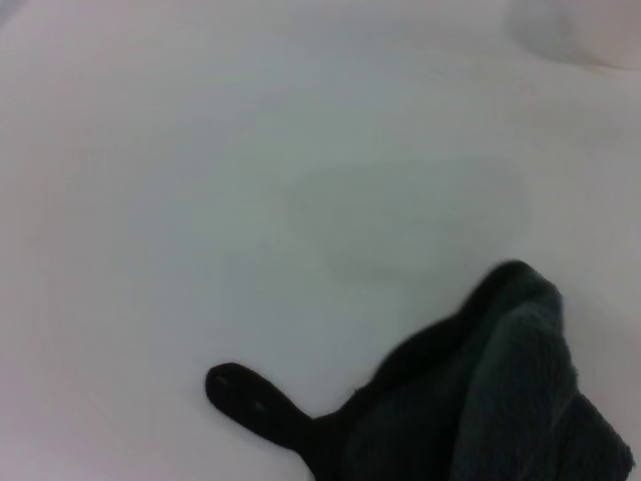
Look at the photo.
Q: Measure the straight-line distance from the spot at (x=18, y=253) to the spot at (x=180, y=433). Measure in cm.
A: I'd say 11.5 cm.
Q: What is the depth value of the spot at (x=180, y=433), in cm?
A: Its depth is about 22.0 cm.
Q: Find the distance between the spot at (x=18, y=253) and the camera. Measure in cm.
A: Roughly 27.0 cm from the viewpoint.
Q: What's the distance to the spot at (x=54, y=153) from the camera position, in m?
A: It's about 0.302 m away.
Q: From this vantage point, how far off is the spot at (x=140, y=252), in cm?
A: Depth: 26.6 cm.
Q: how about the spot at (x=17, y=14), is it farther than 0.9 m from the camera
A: No.
